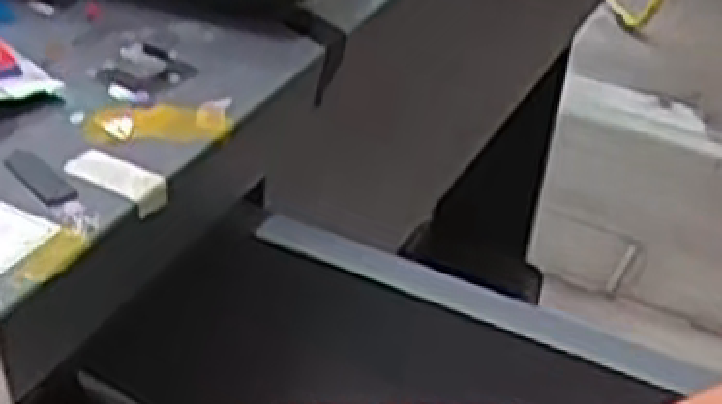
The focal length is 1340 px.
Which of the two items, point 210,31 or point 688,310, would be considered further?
point 688,310

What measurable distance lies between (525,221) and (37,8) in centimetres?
63.5

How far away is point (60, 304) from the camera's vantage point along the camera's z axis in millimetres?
366

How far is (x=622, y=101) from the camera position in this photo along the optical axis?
2.27m

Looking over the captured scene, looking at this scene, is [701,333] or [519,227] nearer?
[519,227]

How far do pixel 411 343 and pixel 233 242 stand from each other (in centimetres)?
7.3

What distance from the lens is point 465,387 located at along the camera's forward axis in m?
0.47

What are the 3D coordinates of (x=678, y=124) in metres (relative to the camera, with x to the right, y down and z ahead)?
(0.509, -0.124, 2.146)

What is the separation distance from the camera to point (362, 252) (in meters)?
0.46

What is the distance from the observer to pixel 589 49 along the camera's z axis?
2.53m

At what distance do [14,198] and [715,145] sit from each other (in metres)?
1.84

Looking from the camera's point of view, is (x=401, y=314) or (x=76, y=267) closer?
(x=76, y=267)

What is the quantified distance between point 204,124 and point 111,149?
0.03 meters

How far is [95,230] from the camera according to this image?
1.241ft

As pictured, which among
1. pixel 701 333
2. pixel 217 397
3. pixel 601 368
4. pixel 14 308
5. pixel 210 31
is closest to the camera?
pixel 14 308

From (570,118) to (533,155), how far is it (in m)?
1.18

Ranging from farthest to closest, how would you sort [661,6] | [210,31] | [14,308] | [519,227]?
[661,6]
[519,227]
[210,31]
[14,308]

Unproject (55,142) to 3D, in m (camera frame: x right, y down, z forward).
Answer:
(-0.094, -0.018, 0.412)

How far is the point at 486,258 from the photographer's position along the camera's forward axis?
1.08 meters

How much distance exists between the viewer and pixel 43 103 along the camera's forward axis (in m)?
0.43

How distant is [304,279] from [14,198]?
0.13 metres

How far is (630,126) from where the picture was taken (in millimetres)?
2130

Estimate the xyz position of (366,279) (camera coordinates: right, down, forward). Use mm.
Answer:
(2, 26, 461)
